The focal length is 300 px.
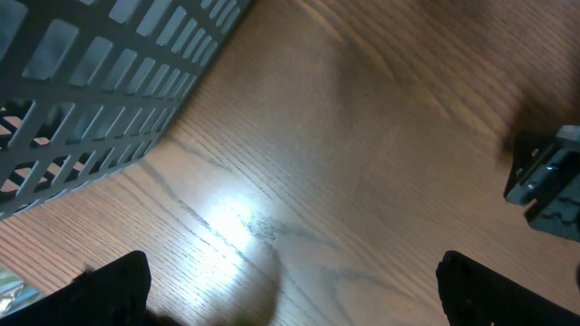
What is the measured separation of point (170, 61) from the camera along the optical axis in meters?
0.223

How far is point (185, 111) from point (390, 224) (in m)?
0.258

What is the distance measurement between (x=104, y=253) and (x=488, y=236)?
0.440 metres

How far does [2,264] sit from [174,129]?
0.917 feet

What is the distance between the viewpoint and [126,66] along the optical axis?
0.576ft

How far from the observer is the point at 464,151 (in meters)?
0.314

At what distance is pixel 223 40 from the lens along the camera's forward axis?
0.310m

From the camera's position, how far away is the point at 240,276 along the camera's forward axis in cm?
34.5

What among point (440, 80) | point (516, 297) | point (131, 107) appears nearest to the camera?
point (516, 297)

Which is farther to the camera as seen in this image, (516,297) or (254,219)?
(254,219)

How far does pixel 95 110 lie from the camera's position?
17.5cm

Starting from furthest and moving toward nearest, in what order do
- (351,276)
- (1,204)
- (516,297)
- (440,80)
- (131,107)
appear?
1. (351,276)
2. (440,80)
3. (131,107)
4. (1,204)
5. (516,297)

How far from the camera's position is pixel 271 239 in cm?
33.8

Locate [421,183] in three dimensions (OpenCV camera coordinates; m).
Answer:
(0.141, 0.022, 0.320)

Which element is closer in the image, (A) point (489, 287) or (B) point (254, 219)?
(A) point (489, 287)

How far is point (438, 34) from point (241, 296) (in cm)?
35.9

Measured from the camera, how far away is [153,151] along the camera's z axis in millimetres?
338

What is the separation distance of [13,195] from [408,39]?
34.0 cm

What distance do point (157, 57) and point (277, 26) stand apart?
156 millimetres

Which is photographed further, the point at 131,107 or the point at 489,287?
the point at 131,107

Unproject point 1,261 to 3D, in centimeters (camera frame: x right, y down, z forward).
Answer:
(-35.5, 12.1, 36.4)

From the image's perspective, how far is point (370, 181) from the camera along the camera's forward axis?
1.062 ft

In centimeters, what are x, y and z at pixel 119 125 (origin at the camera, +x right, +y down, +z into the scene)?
(-12.4, -2.7, 21.6)
